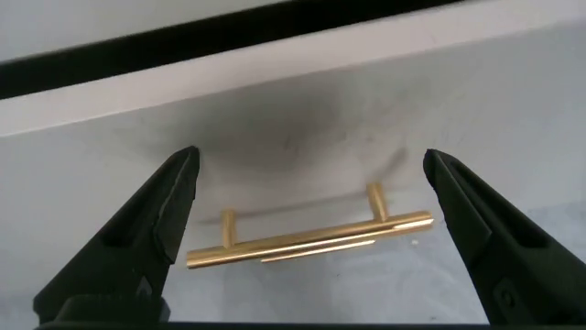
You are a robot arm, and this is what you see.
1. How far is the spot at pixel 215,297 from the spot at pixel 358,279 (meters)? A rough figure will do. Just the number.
0.26
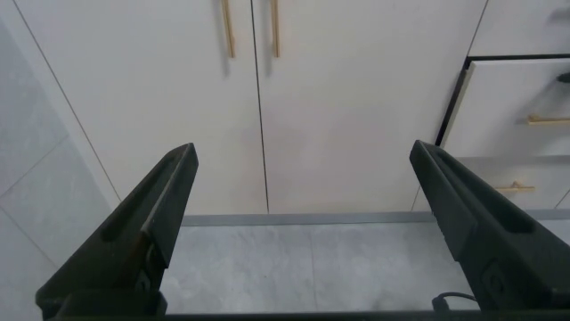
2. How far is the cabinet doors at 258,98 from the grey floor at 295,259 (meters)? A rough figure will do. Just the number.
0.47
